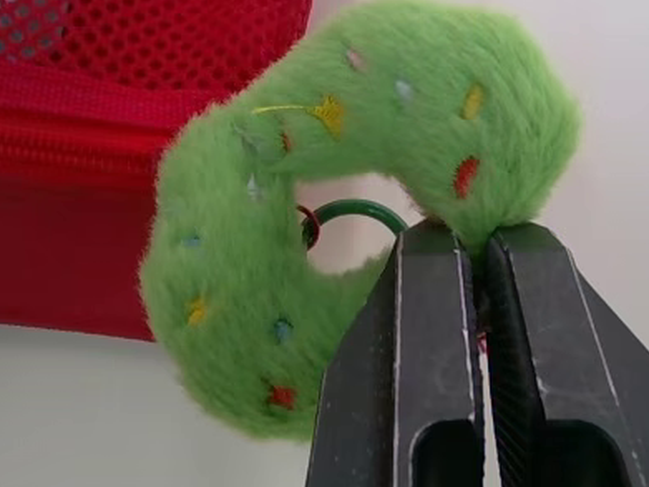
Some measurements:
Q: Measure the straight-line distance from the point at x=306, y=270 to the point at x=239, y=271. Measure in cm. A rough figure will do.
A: Somewhere around 1 cm.
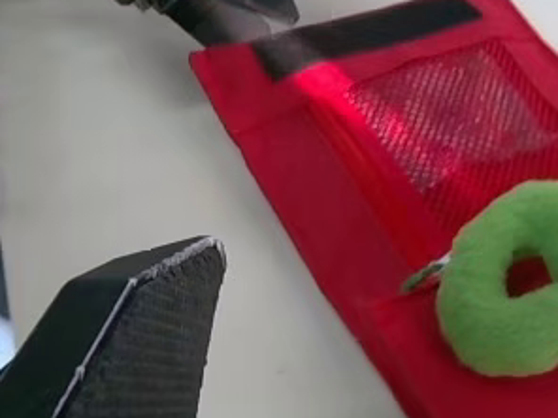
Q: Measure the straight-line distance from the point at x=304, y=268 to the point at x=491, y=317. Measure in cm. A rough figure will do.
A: Somewhere around 9 cm.
